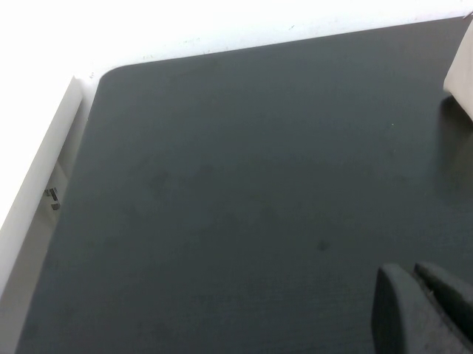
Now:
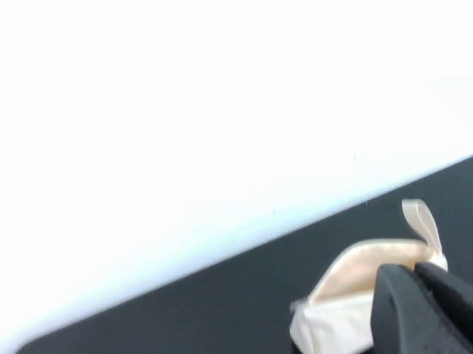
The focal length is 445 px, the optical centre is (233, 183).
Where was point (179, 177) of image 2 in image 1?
out of view
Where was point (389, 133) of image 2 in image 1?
out of view
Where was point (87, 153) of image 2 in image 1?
out of view
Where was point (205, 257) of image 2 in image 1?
[335, 19]
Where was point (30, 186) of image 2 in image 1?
out of view
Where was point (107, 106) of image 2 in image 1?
out of view
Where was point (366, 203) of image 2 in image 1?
out of view
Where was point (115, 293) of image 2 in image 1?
[220, 32]
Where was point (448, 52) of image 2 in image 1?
out of view
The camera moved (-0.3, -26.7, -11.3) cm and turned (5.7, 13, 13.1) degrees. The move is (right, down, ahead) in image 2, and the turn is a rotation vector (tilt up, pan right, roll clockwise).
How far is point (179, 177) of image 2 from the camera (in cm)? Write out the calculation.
Match in image 1: out of view, so can't triangulate
Depth: about 58.4 cm
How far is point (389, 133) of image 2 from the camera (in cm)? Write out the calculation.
Match in image 1: out of view, so can't triangulate
Depth: about 70.7 cm
